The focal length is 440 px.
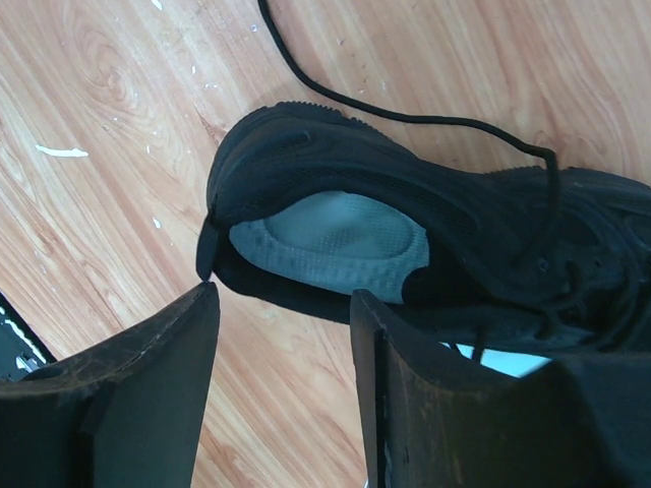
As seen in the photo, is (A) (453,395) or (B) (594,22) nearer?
(A) (453,395)

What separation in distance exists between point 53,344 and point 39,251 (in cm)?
7.5

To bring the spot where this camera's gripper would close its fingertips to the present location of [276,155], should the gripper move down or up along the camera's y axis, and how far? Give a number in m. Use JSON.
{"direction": "up", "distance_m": 0.053}

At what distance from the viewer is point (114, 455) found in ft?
0.221

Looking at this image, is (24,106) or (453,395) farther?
(24,106)

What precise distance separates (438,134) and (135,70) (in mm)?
172

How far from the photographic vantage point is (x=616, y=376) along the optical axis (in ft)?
0.114

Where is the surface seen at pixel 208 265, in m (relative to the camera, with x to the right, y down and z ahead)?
(-0.048, 0.009, 0.174)

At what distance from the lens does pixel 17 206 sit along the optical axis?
0.894 feet

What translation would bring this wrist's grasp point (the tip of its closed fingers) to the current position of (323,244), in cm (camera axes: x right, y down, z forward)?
(1.4, -1.7, 4.3)

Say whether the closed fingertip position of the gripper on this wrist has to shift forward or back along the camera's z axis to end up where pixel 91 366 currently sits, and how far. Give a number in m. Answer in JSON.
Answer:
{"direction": "back", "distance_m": 0.071}

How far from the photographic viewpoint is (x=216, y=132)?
248 mm

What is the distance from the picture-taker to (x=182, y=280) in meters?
0.285

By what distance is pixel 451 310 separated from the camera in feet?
0.566

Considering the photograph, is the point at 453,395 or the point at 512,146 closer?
the point at 453,395

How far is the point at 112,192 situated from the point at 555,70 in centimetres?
25.9

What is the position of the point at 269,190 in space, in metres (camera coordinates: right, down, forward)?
(-0.022, -0.021, 0.169)

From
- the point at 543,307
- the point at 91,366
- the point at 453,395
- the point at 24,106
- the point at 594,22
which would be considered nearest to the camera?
the point at 453,395

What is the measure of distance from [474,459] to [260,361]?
0.883 feet

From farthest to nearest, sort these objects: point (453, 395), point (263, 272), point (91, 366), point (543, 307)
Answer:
1. point (263, 272)
2. point (543, 307)
3. point (91, 366)
4. point (453, 395)

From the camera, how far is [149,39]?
231 mm

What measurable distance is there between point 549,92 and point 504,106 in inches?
0.90

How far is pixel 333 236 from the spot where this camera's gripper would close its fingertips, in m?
0.051

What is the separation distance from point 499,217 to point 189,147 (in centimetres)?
17.4

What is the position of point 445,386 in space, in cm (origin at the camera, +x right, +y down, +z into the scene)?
(1.7, 2.1, 6.4)

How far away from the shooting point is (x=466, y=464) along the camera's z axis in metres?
0.052

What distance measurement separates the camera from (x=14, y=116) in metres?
0.250
